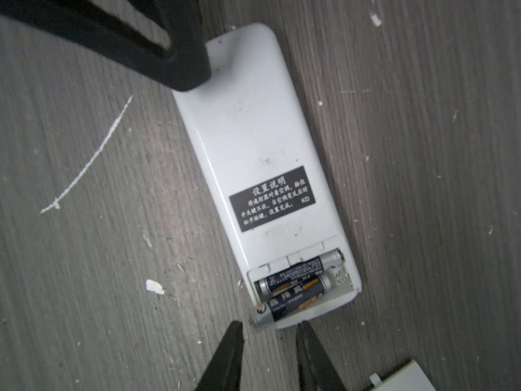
How would the gripper need to translate, in its own coordinates, for its tips to touch the battery located at [284, 279]? Tell me briefly. Answer: Estimate: 0.7 centimeters to the right, 0.8 centimeters up and 2.0 centimeters forward.
